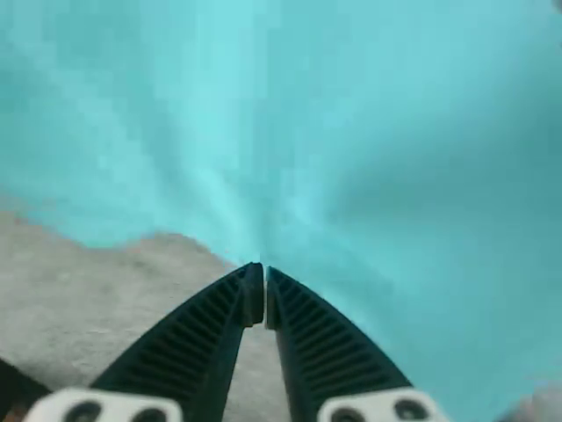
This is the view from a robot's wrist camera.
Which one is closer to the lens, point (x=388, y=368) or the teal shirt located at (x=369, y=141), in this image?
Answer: That's point (x=388, y=368).
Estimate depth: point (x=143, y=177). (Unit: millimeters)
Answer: Roughly 166 mm from the viewpoint.
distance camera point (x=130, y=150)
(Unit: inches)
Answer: 6.3 in from the camera.
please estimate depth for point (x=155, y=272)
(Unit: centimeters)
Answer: 19.6 cm or so.
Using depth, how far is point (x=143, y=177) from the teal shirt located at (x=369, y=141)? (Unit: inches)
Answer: That's roughly 3.7 in.
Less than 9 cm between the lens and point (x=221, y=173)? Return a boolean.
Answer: False
